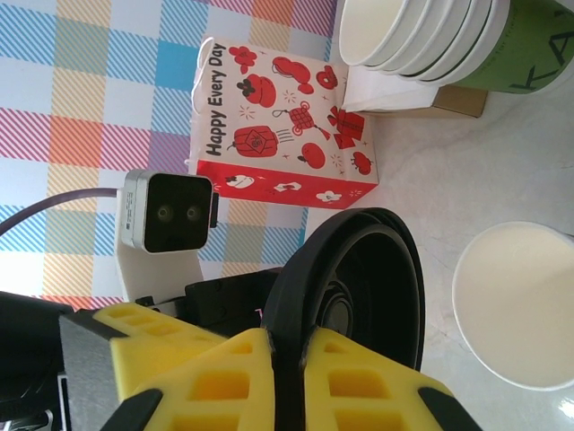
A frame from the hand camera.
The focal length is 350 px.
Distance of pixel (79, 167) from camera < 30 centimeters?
no
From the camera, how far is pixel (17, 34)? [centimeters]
61.2 centimeters
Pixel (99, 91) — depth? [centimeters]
66.2 centimeters
